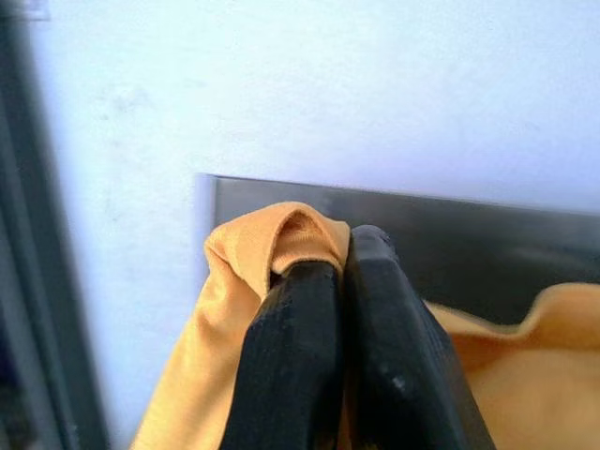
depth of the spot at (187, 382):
4 inches
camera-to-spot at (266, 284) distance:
3 inches
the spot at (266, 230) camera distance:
3 inches
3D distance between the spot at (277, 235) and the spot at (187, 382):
2 inches
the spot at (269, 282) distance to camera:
3 inches
